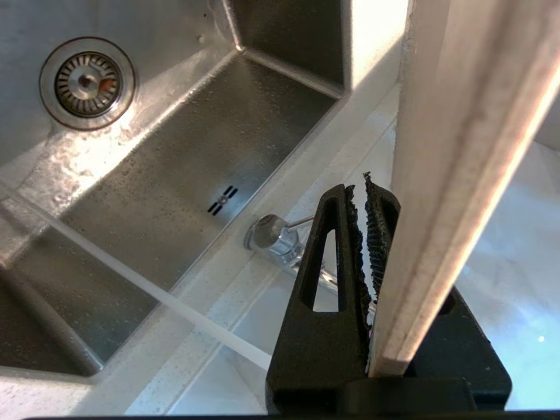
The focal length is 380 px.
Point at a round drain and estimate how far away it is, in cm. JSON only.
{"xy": [86, 82], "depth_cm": 46.3}
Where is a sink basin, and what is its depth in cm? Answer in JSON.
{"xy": [146, 179], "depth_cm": 53.3}
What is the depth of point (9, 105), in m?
0.407
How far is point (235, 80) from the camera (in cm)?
61.3
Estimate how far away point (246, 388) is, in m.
0.498
